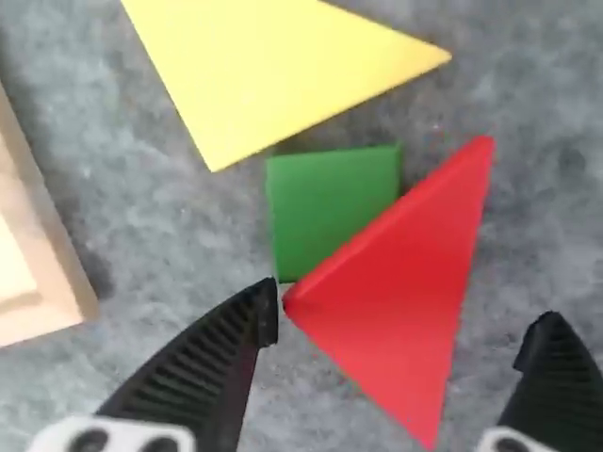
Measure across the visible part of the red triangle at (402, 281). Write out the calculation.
Real span ≈ 3.7 cm
Opposite edges: (319, 264), (464, 294)
Span in the image = √((464 − 319)² + (294 − 264)²) = 148 px
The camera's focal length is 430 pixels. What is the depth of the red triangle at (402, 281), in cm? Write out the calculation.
Depth = focal length × real span ÷ span in the image = 430 × 3.7 ÷ 148 = 10.8 cm
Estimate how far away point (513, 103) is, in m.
0.114
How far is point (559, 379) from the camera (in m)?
0.089
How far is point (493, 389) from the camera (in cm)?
13.4
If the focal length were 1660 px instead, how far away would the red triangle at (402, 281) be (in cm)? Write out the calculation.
Depth = focal length × real span ÷ span in the image = 1660 × 3.7 ÷ 148 = 41.5 cm
